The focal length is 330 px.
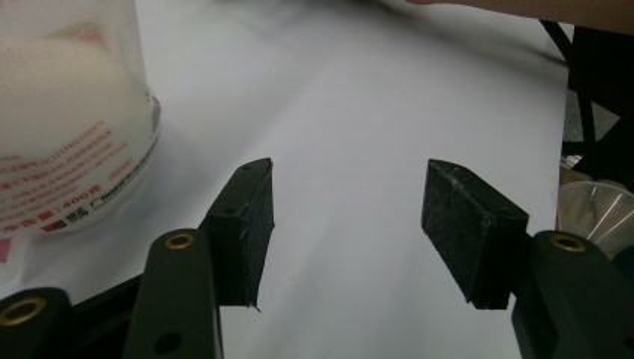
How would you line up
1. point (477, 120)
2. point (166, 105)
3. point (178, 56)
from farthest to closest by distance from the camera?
point (477, 120), point (178, 56), point (166, 105)

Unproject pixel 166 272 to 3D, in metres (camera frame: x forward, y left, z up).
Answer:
(0.062, 0.029, -0.018)

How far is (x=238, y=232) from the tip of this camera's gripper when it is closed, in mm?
48

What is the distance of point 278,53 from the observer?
10.63 inches

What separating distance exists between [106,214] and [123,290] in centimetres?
12.6

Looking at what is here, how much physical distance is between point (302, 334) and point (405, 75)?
0.748 feet

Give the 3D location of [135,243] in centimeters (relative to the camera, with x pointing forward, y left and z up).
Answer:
(17.3, 9.7, -3.4)

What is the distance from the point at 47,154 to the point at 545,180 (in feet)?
1.042

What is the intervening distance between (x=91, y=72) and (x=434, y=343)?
0.676 ft

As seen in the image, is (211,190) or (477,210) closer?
(477,210)

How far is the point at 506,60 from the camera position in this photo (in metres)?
0.332

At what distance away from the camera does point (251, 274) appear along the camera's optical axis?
3.16 inches

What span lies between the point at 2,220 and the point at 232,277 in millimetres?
115

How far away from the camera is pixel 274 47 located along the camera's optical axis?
272 millimetres

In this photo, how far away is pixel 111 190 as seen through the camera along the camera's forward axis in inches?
6.23

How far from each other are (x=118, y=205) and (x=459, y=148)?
0.241m

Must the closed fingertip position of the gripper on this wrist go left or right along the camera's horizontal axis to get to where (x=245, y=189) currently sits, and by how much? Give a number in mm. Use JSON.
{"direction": "left", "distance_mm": 29}

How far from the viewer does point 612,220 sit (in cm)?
26.4

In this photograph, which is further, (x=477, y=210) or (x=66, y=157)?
(x=66, y=157)

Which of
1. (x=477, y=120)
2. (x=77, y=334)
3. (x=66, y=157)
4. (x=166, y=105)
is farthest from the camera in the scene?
(x=477, y=120)

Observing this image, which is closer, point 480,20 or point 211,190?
point 211,190

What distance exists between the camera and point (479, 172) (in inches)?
9.84

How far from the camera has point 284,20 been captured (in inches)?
11.53

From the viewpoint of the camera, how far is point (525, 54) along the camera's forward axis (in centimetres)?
34.4

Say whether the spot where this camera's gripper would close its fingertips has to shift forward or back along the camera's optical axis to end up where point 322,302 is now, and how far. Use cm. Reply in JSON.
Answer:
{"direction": "forward", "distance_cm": 6.5}

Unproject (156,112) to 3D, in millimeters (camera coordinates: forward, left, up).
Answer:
(166, 82, 34)

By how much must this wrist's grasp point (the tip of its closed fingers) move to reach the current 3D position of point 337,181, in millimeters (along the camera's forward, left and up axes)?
(107, -4, 1)
